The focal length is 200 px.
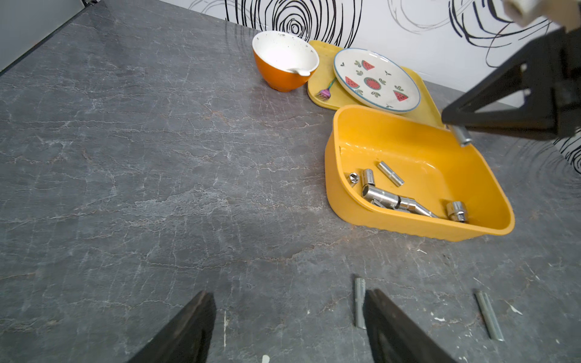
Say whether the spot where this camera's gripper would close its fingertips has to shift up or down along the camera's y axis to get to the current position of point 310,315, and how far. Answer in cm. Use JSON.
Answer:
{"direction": "down", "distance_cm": 7.5}

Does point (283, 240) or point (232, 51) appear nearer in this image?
point (283, 240)

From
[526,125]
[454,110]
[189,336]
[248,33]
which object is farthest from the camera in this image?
[248,33]

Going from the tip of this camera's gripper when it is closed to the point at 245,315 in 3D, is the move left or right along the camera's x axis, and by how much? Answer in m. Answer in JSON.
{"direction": "left", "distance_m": 0.041}

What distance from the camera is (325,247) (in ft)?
0.812

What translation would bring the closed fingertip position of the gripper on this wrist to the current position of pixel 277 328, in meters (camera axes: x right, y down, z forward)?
(-0.011, 0.080, 0.100)

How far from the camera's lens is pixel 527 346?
24.5cm

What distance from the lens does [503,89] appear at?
0.191m

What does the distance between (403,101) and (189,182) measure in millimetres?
455

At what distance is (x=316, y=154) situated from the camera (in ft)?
1.057

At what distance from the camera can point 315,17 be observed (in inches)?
18.96

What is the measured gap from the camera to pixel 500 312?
0.849 feet

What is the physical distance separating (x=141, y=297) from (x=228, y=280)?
7.5cm

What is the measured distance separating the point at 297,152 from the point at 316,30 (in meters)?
0.366

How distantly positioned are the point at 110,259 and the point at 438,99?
69.7 centimetres

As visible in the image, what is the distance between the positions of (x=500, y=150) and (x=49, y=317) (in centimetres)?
76.6

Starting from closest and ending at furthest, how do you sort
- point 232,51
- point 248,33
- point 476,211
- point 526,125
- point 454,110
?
point 526,125
point 454,110
point 476,211
point 232,51
point 248,33

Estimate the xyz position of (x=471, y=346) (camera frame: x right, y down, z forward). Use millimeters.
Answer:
(207, 173, 229)

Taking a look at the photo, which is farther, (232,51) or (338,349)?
(232,51)

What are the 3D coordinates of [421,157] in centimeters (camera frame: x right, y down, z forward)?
(23.2, -4.4, 35.4)

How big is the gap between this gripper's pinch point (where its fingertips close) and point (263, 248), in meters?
0.138

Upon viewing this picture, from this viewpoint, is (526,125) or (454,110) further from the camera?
(454,110)

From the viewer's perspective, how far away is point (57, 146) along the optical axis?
9.17 inches

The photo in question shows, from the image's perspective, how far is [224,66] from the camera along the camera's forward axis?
378mm

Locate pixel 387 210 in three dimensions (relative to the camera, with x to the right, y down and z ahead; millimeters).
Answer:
(103, 25, 211)

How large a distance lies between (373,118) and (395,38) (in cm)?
35.0

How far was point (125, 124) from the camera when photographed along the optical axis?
0.268 m
